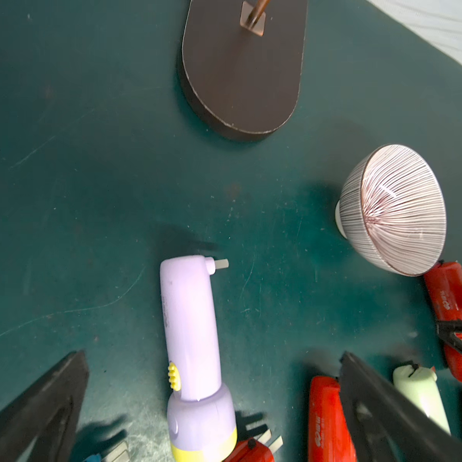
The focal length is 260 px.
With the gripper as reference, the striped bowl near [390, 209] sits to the right.
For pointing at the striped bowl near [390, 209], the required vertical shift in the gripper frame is down.
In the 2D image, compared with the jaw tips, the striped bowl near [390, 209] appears higher.
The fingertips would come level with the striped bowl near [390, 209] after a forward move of 18.8 centimeters.
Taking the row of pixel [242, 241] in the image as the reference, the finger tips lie below it.
